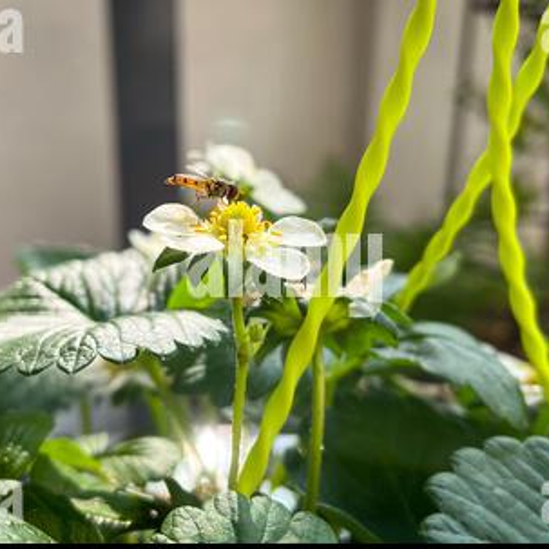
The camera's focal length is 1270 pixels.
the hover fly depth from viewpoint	18.9 centimeters
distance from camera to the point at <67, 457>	21.7 centimeters
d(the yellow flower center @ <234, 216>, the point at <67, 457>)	6.4 centimeters
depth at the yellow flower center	17.5 centimeters
